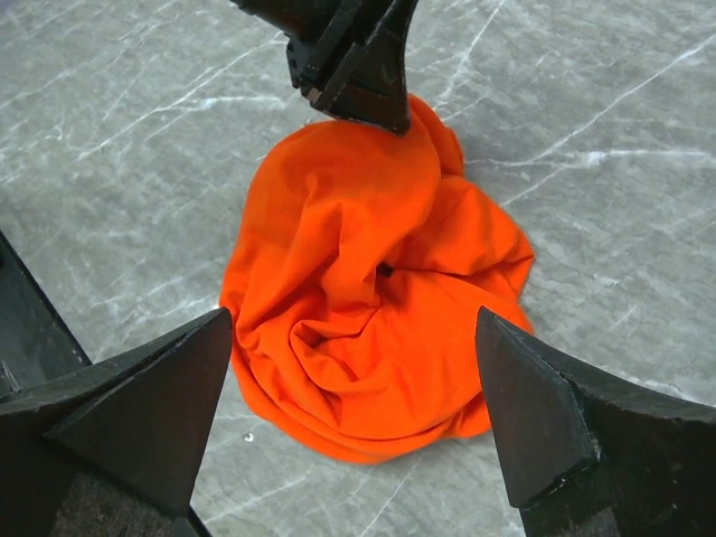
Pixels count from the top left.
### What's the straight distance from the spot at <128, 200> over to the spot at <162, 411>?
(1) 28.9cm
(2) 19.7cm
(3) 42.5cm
(3) 42.5cm

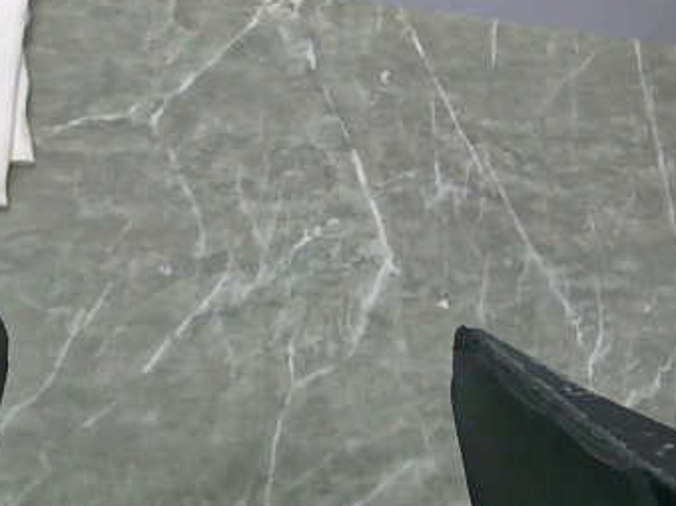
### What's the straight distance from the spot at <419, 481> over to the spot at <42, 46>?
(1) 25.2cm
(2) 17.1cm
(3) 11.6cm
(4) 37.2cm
(4) 37.2cm

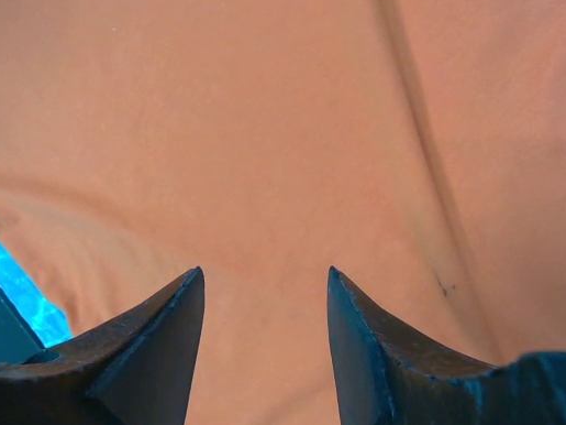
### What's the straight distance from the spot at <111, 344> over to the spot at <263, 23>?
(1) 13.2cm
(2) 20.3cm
(2) 20.3cm

